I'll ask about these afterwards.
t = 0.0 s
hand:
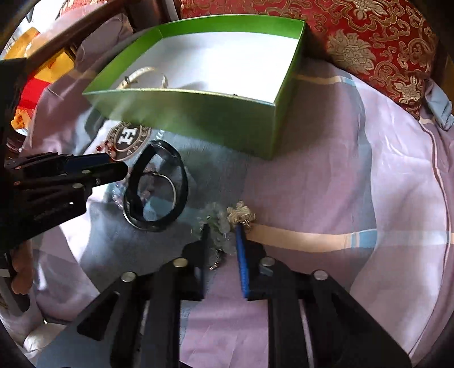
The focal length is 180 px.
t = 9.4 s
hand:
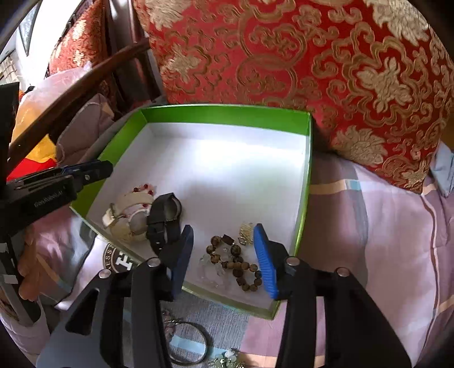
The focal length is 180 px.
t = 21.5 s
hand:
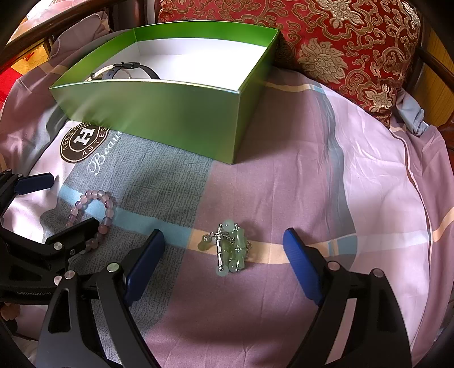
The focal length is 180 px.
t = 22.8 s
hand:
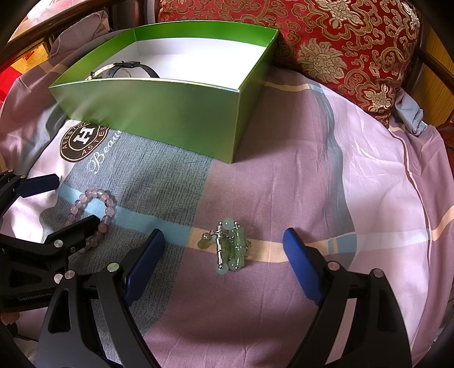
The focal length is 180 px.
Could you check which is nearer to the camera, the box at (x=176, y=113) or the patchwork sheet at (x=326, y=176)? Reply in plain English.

The closer one is the box.

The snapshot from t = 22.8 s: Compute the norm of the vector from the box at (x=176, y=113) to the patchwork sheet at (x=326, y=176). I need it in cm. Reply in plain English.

13.4 cm

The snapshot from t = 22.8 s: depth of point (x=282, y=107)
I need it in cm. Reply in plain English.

About 18.1 cm from the camera.

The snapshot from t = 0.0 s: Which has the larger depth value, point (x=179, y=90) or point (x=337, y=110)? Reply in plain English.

Point (x=337, y=110) is further.

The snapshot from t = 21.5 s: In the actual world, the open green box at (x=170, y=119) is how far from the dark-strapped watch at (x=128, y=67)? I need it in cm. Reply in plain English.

It's about 9.9 cm.

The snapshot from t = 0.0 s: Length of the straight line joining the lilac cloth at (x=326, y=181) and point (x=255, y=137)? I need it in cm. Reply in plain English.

About 7.4 cm apart.

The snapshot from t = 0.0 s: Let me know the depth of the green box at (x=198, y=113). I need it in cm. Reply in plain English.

It's about 13.2 cm away.

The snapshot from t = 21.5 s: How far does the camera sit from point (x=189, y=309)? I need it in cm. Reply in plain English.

Roughly 9.1 cm.

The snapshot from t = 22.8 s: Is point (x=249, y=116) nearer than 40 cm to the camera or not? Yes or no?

Yes

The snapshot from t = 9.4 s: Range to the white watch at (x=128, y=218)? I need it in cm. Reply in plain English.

Depth: 17.2 cm.

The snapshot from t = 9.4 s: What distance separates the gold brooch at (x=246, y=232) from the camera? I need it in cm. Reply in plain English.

The camera is 18.6 cm from the gold brooch at (x=246, y=232).

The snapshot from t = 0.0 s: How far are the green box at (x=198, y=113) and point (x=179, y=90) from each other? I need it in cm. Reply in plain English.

About 2.6 cm, straight-line.

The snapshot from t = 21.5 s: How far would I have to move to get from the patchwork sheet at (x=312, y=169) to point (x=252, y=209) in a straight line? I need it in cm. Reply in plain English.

They're about 6.6 cm apart.

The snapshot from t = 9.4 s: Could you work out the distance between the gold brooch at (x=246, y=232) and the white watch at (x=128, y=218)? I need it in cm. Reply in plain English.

Approximately 13.4 cm.

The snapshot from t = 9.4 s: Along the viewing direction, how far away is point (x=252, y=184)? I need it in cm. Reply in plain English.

The camera is 22.0 cm from point (x=252, y=184).

